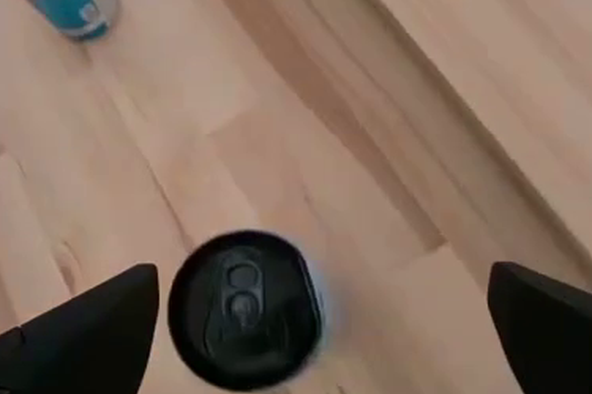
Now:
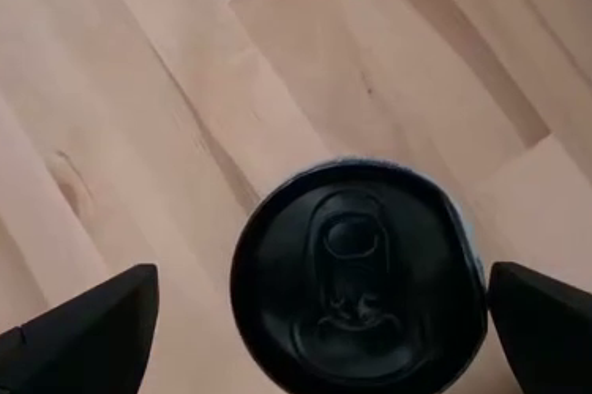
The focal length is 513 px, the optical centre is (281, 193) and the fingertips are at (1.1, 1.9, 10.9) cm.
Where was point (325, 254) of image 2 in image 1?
[227, 290]
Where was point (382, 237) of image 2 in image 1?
[261, 274]
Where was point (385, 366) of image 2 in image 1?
[261, 361]
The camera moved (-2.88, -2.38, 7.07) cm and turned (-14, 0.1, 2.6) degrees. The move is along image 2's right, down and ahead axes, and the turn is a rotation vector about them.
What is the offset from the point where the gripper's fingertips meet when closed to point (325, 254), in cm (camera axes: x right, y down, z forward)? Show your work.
Same point in image 1: (227, 290)
Lens distortion: small
Without the rotation = (227, 290) rotated by (14, -0.1, -2.6) degrees = (229, 166)
Parallax in x = 229 - 325 = -96 px
Pixels from centre = 229 - 281 = -52 px
Depth = (focal length * move right - pixels from centre * move ahead) / parallax = (513 * (-2.88) - (-52) * 7.07) / (-96) = (-1477.44 - (-367.64)) / (-96) = -1109.8 / (-96) = 11.6 cm
Right of the camera = (x - centre x) * depth / focal length = (325 - 281) * 11.6 / 513 = 1.0 cm
Down from the camera = (y - centre y) * depth / focal length = (254 - 193) * 11.6 / 513 = 1.4 cm
Offset = (right, down, depth) - fingertips = (1.0, 1.4, 11.6) - (1.1, 1.9, 10.9) = (-0.1, -0.5, 0.7) cm
Would closing now pinch that exact spot? maybe
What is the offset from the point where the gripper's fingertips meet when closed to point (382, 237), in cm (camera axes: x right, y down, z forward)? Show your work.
Same point in image 1: (261, 274)
Lens distortion: small
Without the rotation = (261, 274) rotated by (14, -0.1, -2.6) degrees = (261, 149)
Parallax in x = 261 - 382 = -121 px
Pixels from centre = 261 - 281 = -20 px
Depth = (focal length * move right - pixels from centre * move ahead) / parallax = (513 * (-2.88) - (-20) * 7.07) / (-121) = (-1477.44 - (-141.4)) / (-121) = -1336.04 / (-121) = 11.0 cm
Right of the camera = (x - centre x) * depth / focal length = (382 - 281) * 11.0 / 513 = 2.2 cm
Down from the camera = (y - centre y) * depth / focal length = (237 - 193) * 11.0 / 513 = 0.9 cm
Offset = (right, down, depth) - fingertips = (2.2, 0.9, 11.0) - (1.1, 1.9, 10.9) = (1.1, -1.0, 0.1) cm
Would closing now pinch that exact spot? yes
